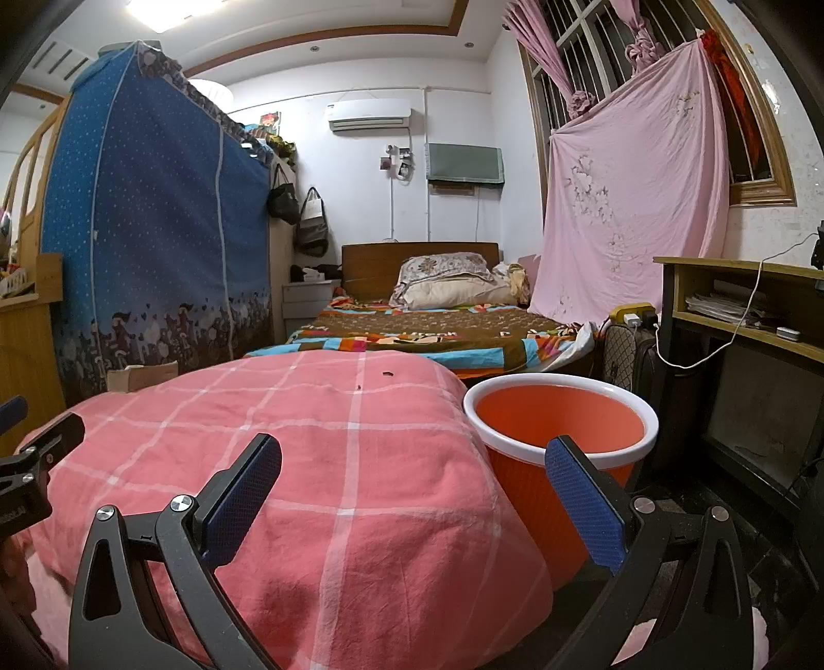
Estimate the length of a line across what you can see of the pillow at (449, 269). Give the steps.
Physical span ≈ 72.5 cm
Edges: (396, 285), (484, 259)
Span in the image = √((484 − 396)² + (285 − 259)²) = 92 px
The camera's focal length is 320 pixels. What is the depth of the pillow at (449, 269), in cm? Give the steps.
Depth = focal length × physical span ÷ span in the image = 320 × 72.5 ÷ 92 = 252.2 cm
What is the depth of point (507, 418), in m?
0.489
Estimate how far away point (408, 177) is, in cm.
269.3
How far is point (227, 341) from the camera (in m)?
1.378
